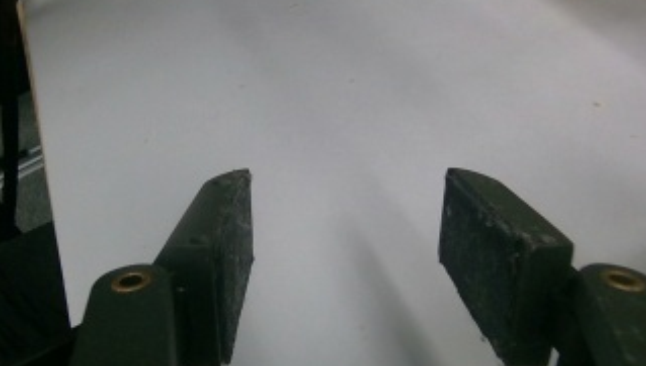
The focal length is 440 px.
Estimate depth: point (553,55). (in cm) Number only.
19.3

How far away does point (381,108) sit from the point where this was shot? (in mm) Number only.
194

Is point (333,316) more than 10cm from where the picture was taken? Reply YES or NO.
YES

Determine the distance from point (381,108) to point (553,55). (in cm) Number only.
7.8

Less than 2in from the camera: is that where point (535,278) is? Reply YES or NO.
NO

